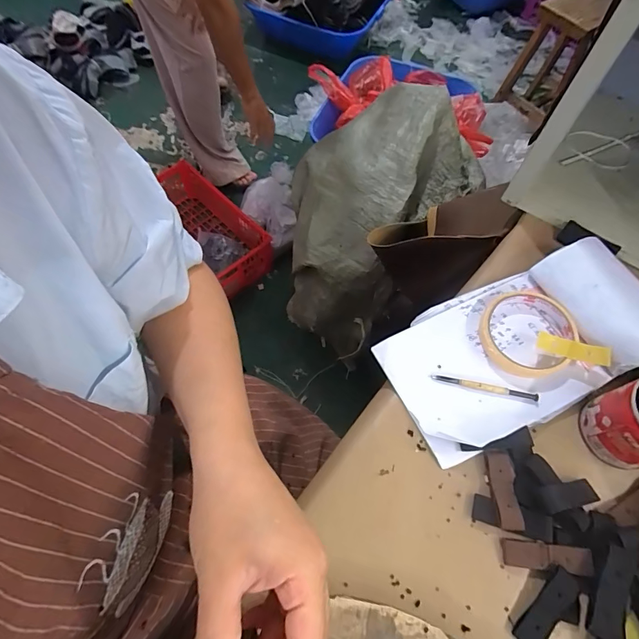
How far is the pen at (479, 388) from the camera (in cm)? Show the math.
Opposite edges: (431, 377), (538, 399)
True size parallel to the image plane ≈ 10.2 cm
Size in pixels = √((538 - 431)² + (399 - 377)²) = 109 px
Focal length ≈ 390 px
Distance from the camera = focal length × true size / size in pixels = 390 × 10.2 / 109 = 36.5 cm
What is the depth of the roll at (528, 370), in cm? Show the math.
Opposite edges: (478, 334), (579, 335)
True size parallel to the image plane ≈ 9.8 cm
Size in pixels = √((579 - 478)² + (335 - 334)²) = 101 px
Distance from the camera = focal length × true size / size in pixels = 390 × 9.8 / 101 = 37.8 cm
